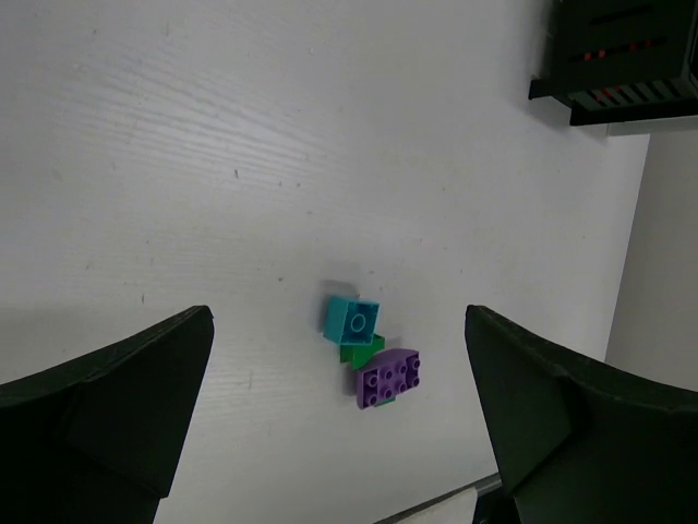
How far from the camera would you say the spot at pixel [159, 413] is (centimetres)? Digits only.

11.2

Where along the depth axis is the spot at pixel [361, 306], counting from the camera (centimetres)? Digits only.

30.6

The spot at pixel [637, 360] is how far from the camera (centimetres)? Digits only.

71.7

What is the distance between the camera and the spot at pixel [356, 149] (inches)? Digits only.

12.1

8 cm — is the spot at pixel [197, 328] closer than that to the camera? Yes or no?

no

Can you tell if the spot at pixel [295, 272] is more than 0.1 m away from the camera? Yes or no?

yes

